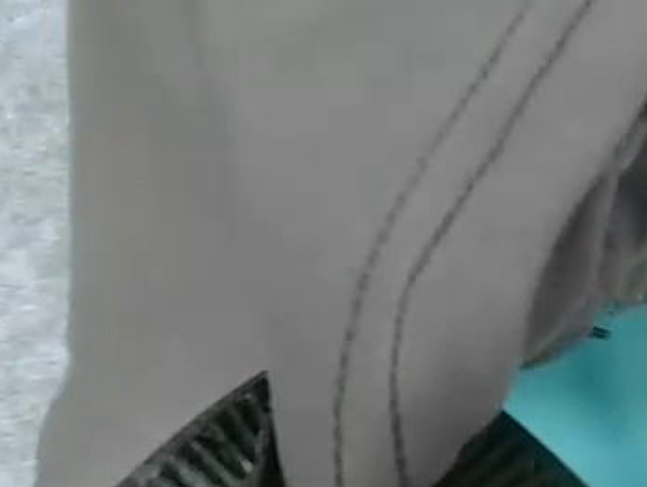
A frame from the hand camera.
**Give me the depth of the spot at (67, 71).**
0.230 m.

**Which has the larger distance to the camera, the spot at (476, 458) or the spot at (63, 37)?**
The spot at (63, 37).

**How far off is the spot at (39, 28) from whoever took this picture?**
0.233 m.

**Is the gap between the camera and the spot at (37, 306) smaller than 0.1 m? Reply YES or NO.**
NO.

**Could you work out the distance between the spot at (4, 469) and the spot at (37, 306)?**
0.050 m.

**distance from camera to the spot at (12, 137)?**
0.239 m.

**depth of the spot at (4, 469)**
0.254 m.

